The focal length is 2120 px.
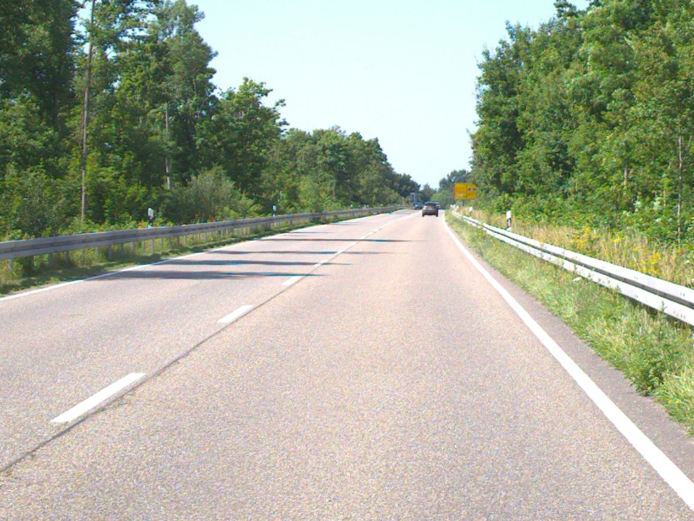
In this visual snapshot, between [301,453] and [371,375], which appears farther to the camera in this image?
[371,375]

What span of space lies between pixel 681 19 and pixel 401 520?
166 ft

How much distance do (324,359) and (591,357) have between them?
105 inches

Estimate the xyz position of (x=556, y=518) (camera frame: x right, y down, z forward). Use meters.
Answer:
(1.01, 1.24, 10.24)

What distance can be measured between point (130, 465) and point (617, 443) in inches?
127

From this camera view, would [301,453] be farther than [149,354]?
No

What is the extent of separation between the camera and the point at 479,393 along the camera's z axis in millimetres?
16752

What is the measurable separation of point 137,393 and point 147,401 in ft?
2.40

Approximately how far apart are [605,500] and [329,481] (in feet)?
5.22

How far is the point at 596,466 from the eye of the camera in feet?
40.1

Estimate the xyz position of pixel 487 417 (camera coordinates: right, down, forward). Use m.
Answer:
(1.00, 1.10, 14.96)

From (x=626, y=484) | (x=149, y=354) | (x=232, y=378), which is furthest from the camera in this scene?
(x=149, y=354)

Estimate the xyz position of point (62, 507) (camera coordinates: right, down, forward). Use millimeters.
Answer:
(-1408, 1213, 10559)

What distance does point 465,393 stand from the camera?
54.9 feet

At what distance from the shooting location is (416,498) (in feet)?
35.8

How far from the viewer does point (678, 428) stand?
14.2 m

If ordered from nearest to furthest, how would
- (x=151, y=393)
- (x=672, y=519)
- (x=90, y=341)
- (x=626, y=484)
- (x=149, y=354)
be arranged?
(x=672, y=519), (x=626, y=484), (x=151, y=393), (x=149, y=354), (x=90, y=341)

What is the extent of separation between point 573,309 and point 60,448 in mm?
16515

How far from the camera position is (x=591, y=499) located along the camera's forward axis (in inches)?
435

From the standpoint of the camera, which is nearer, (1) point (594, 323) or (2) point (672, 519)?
(2) point (672, 519)

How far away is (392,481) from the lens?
1156 centimetres

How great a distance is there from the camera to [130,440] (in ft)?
43.7

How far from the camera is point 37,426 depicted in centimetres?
1415
